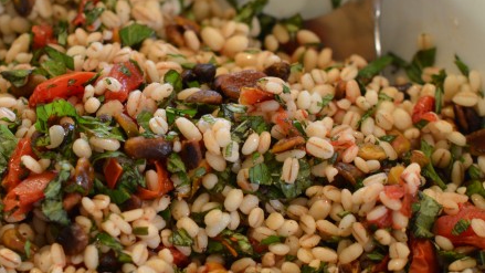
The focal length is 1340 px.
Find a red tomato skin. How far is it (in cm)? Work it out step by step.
Position in the image: (61, 87)
Endpoints: (29, 100), (93, 74)
Size in pixels = sqrt((93 - 29)^2 + (100 - 74)^2) = 69 px
Real size ≈ 2.6 cm
Distance = focal length * real size / size in pixels = 1340 * 2.6 / 69 = 50.5 cm
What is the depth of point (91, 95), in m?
0.502
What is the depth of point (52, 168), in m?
0.489
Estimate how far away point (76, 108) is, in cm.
50.5
